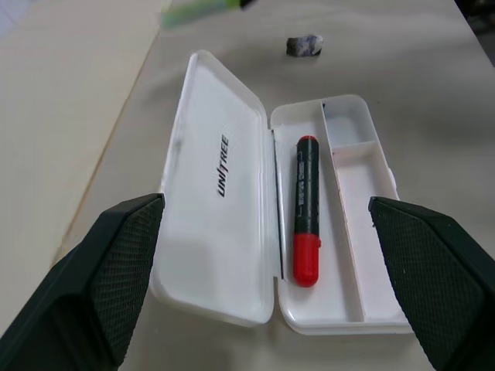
width of the red marker in scene (centimeters) = 1.5
